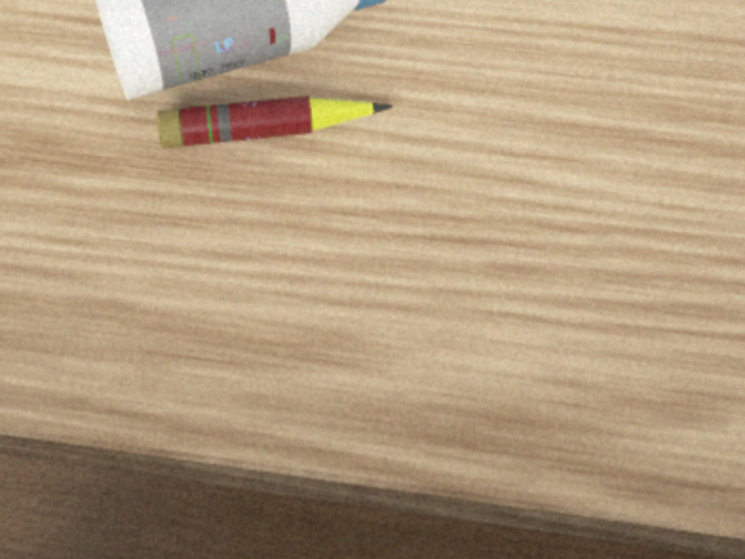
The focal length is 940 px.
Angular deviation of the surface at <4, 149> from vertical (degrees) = 90
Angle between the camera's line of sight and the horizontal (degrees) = 62
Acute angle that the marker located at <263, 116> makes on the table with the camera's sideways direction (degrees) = 9
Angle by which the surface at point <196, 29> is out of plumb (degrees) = 36
